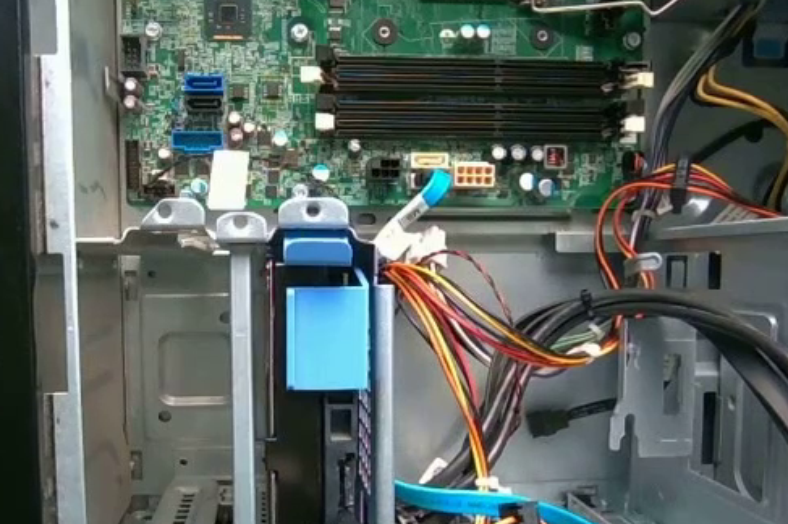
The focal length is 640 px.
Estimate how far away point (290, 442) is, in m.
0.169
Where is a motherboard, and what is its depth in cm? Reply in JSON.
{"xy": [366, 52], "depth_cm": 29.8}
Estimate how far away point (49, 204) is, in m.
0.147
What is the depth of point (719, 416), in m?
0.321
